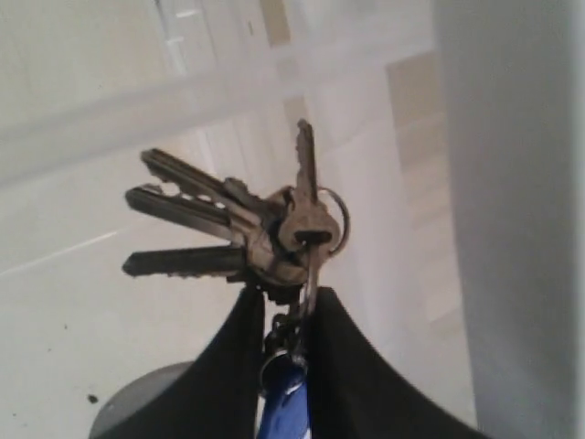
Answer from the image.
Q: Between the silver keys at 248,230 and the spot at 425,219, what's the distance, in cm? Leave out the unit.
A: 26.6
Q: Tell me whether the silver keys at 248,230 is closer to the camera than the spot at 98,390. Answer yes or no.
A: Yes.
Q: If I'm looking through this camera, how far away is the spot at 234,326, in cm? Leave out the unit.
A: 9.4
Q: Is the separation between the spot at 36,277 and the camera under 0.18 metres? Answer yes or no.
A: No.
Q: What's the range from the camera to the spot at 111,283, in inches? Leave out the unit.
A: 9.9
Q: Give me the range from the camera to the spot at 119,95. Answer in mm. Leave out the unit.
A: 237
